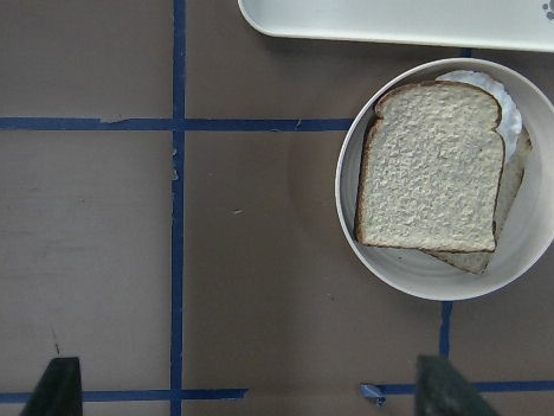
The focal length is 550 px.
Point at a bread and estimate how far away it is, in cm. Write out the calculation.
Pixel: (432, 146)
Opposite edges: (424, 249), (439, 82)
Size in pixels = √((439 − 424)² + (249 − 82)²) = 168 px
Real size ≈ 14.0 cm
Distance from the camera = focal length × real size / size in pixels = 550 × 14.0 / 168 = 45.8 cm
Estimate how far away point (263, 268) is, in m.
0.50
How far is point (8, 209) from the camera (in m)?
0.47
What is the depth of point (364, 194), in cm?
46.1
